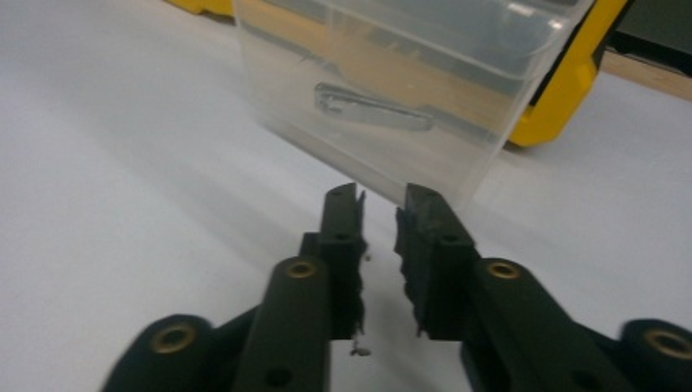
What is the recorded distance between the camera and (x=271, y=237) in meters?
0.151

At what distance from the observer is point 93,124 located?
18.6 centimetres

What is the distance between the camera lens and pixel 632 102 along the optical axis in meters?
0.247

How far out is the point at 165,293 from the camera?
0.431ft

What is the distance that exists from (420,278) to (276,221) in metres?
0.088

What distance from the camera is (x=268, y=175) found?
6.83 inches

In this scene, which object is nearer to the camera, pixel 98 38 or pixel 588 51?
pixel 588 51

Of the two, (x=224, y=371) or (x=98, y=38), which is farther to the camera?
(x=98, y=38)

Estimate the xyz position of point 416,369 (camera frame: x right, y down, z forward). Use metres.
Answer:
(0.025, 0.060, 0.122)

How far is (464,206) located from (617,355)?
11.5 cm

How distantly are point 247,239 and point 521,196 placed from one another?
135 mm

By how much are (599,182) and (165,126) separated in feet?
0.777

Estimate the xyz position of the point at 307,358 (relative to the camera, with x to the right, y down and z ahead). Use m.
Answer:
(-0.005, 0.024, 0.051)

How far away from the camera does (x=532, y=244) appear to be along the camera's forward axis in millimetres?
161

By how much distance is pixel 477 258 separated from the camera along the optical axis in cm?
7.6

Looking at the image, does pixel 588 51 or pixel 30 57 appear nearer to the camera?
pixel 588 51

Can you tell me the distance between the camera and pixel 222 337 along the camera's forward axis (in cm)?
6.3
